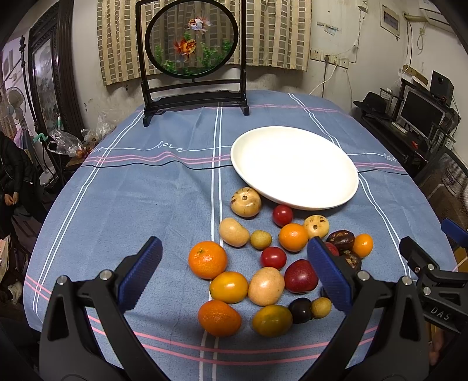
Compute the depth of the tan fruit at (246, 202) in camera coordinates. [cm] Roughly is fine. 26 centimeters
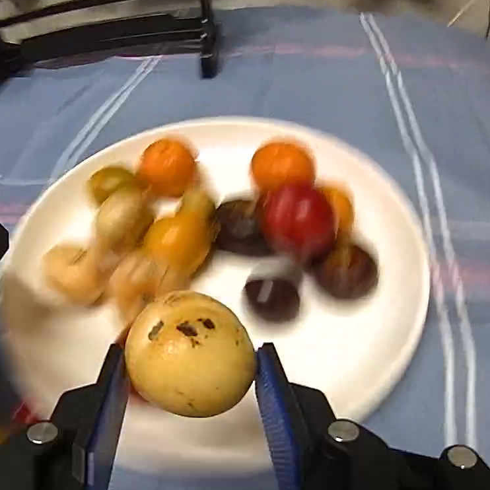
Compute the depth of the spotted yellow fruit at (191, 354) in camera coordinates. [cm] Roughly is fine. 10 centimeters
